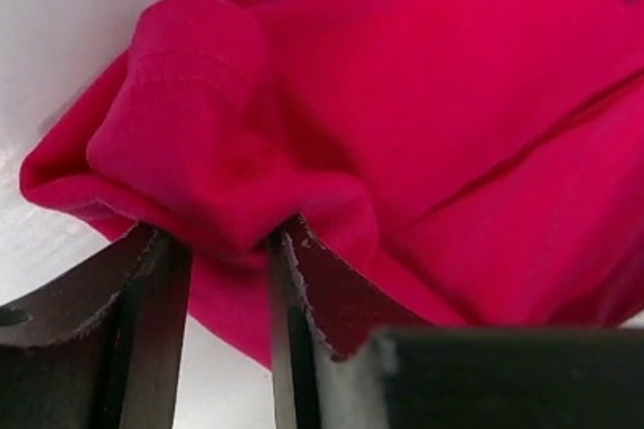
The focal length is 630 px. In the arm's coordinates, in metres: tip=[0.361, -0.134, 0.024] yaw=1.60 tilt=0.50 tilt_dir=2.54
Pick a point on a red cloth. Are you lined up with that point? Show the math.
Red cloth: pixel (500, 76)
Where the gripper would land: (228, 204)
Offset right in the image ≈ 0.079 m
Offset up in the image ≈ 0.020 m
Image right, in the arm's axes = (cos(yaw), sin(yaw)) = (cos(1.60), sin(1.60)) = (-0.029, 1.000)
Image up, in the arm's axes = (-sin(yaw), cos(yaw)) = (-1.000, -0.029)
Move = offset right × image right + offset up × image up = 0.079 × (-0.029, 1.000) + 0.020 × (-1.000, -0.029) = (-0.022, 0.078) m
New position = tip + move = (0.361, -0.134) + (-0.022, 0.078) = (0.339, -0.056) m
Length of the move = √((-0.022)² + 0.078²) = 0.081 m
Lined up (within 0.02 m)? 0.081 ≥ 0.02, so no
